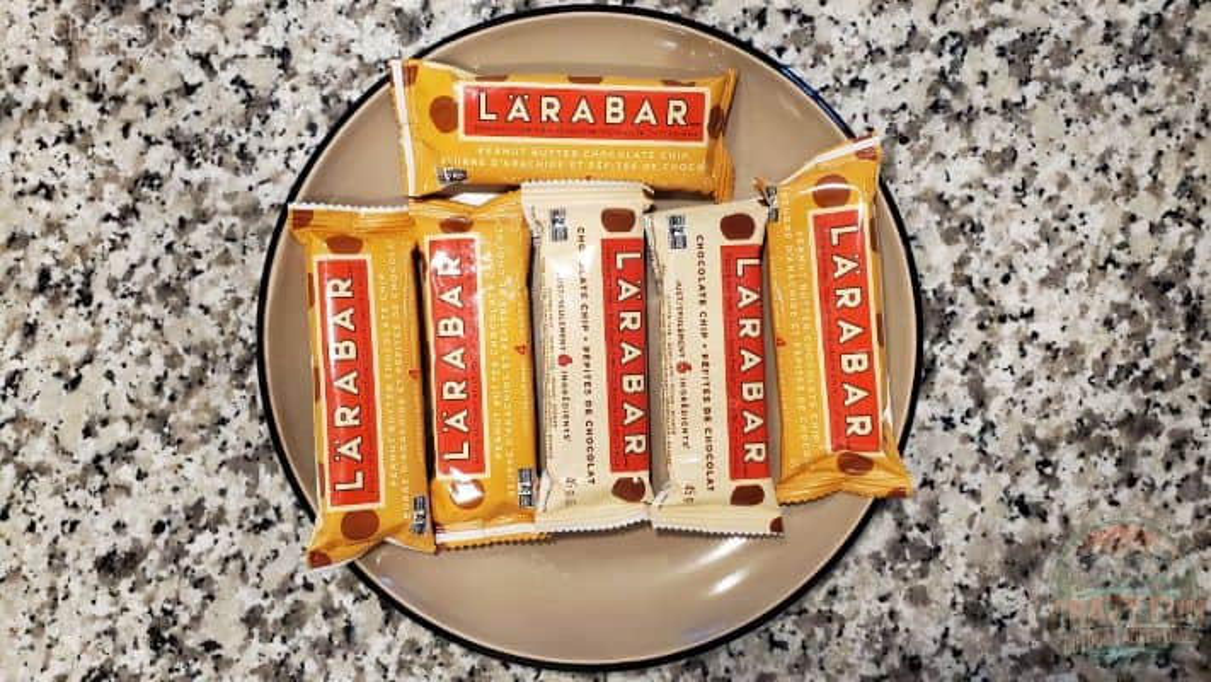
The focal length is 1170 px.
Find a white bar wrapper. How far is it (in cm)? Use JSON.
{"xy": [590, 352], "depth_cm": 46.6}
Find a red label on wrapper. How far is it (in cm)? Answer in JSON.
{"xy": [348, 382], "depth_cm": 45.8}
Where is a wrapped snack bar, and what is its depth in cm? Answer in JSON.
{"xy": [363, 379], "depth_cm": 45.9}
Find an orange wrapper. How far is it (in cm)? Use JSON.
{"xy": [832, 329], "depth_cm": 46.9}
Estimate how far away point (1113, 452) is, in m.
0.504
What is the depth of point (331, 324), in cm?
45.6
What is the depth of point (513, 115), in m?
0.464
